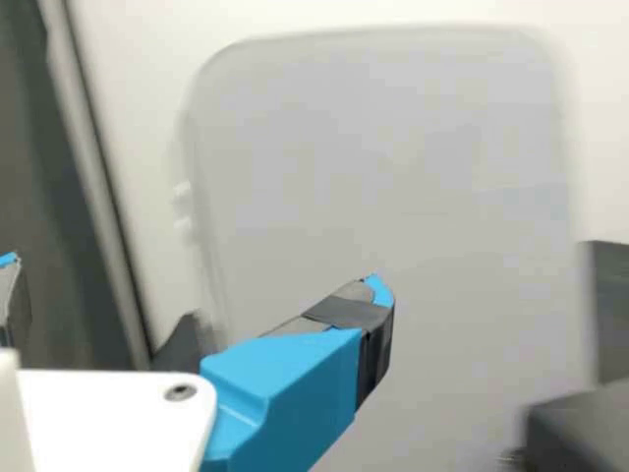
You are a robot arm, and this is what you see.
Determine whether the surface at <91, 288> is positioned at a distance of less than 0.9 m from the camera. nope
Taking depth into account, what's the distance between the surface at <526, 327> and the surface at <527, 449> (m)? 0.074 m
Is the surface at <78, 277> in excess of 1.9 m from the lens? nope
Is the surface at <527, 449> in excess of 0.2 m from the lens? yep
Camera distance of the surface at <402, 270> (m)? 0.271 m
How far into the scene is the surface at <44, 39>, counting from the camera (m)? 1.116 m
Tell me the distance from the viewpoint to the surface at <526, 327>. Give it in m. 0.289 m
